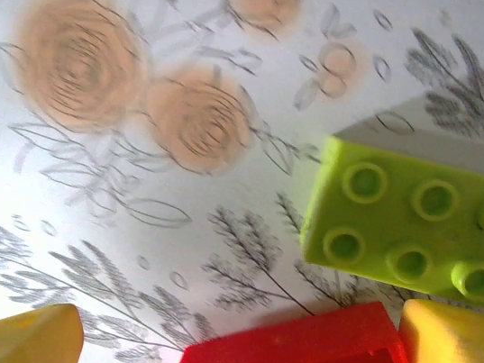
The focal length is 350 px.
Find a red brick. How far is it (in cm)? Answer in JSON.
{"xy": [293, 358], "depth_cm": 9.7}
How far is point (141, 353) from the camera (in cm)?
12.3
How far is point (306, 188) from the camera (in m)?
0.10
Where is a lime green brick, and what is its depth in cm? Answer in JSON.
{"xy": [415, 227], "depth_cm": 8.8}
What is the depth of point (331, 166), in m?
0.09
